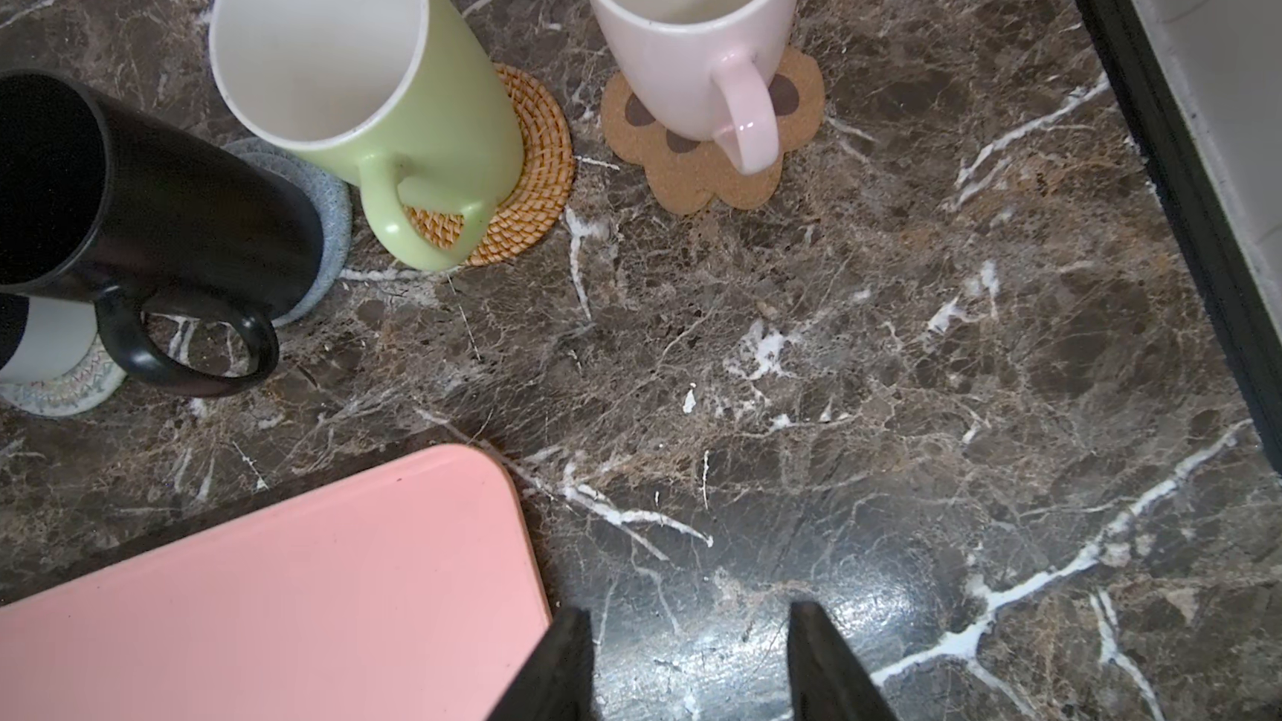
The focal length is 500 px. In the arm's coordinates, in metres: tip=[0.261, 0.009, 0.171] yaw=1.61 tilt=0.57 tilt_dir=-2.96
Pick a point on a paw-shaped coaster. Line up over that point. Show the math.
Paw-shaped coaster: pixel (688, 169)
Going straight down, the gripper lands at: (722, 488)
Offset right in the image ≈ -0.017 m
Offset up in the image ≈ 0.155 m
Image right, in the arm's axes = (cos(yaw), sin(yaw)) = (cos(1.61), sin(1.61)) = (-0.039, 0.999)
Image up, in the arm's axes = (-sin(yaw), cos(yaw)) = (-0.999, -0.039)
Move = offset right · image right + offset up · image up = -0.017 · (-0.039, 0.999) + 0.155 · (-0.999, -0.039) = (-0.154, -0.023) m
Goal = tip + move = (0.261, 0.009) + (-0.154, -0.023) = (0.107, -0.014) m
Distance to move = √((-0.154)² + (-0.023)²) = 0.156 m
Lined up before the move (within 0.02 m)? 0.156 ≥ 0.02, so no
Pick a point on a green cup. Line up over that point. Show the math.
Green cup: pixel (352, 67)
Going straight down, the gripper lands at: (722, 488)
Offset right in the image ≈ -0.160 m
Offset up in the image ≈ 0.177 m
Image right, in the arm's axes = (cos(yaw), sin(yaw)) = (cos(1.61), sin(1.61)) = (-0.039, 0.999)
Image up, in the arm's axes = (-sin(yaw), cos(yaw)) = (-0.999, -0.039)
Move = offset right · image right + offset up · image up = -0.160 · (-0.039, 0.999) + 0.177 · (-0.999, -0.039) = (-0.171, -0.167) m
Goal = tip + move = (0.261, 0.009) + (-0.171, -0.167) = (0.090, -0.158) m
Distance to move = √((-0.171)² + (-0.167)²) = 0.239 m
Lined up before the move (within 0.02 m)? 0.239 ≥ 0.02, so no
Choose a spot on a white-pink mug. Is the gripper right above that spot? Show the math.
White-pink mug: pixel (714, 30)
Going straight down, the gripper lands at: (722, 488)
Offset right in the image ≈ 0.002 m
Offset up in the image ≈ 0.152 m
Image right, in the arm's axes = (cos(yaw), sin(yaw)) = (cos(1.61), sin(1.61)) = (-0.039, 0.999)
Image up, in the arm's axes = (-sin(yaw), cos(yaw)) = (-0.999, -0.039)
Move = offset right · image right + offset up · image up = 0.002 · (-0.039, 0.999) + 0.152 · (-0.999, -0.039) = (-0.152, -0.004) m
Goal = tip + move = (0.261, 0.009) + (-0.152, -0.004) = (0.109, 0.005) m
Distance to move = √((-0.152)² + (-0.004)²) = 0.152 m
Lined up (within 0.02 m)? 0.152 ≥ 0.02, so no
